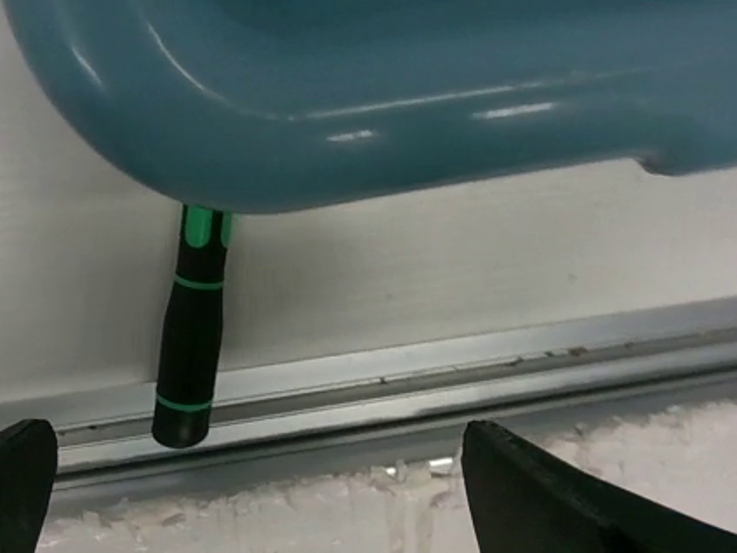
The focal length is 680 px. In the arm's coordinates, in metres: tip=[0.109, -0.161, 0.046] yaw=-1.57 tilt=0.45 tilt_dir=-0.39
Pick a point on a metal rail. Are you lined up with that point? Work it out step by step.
Metal rail: pixel (557, 367)
Where the gripper would land: (228, 332)
Error right in the image: about 0.109 m
Error up in the image: about -0.024 m
Image right, in the arm's axes = (cos(yaw), sin(yaw)) = (cos(-1.57), sin(-1.57)) = (0.001, -1.000)
Image up, in the arm's axes = (-sin(yaw), cos(yaw)) = (1.000, 0.001)
Move = error right * image right + error up * image up = 0.109 * (0.001, -1.000) + (-0.024) * (1.000, 0.001) = (-0.024, -0.109) m
Goal = tip + move = (0.109, -0.161) + (-0.024, -0.109) = (0.085, -0.270) m
Distance to move = sqrt((-0.024)^2 + (-0.109)^2) = 0.112 m
Lined up (within 0.02 m)? 0.112 >= 0.02, so no
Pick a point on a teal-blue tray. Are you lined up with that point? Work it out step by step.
Teal-blue tray: pixel (418, 89)
Where the gripper would land: (228, 332)
Error right in the image: about 0.016 m
Error up in the image: about 0.074 m
Image right, in the arm's axes = (cos(yaw), sin(yaw)) = (cos(-1.57), sin(-1.57)) = (0.001, -1.000)
Image up, in the arm's axes = (-sin(yaw), cos(yaw)) = (1.000, 0.001)
Move = error right * image right + error up * image up = 0.016 * (0.001, -1.000) + 0.074 * (1.000, 0.001) = (0.074, -0.016) m
Goal = tip + move = (0.109, -0.161) + (0.074, -0.016) = (0.183, -0.177) m
Distance to move = sqrt(0.074^2 + (-0.016)^2) = 0.076 m
Lined up (within 0.02 m)? 0.076 >= 0.02, so no
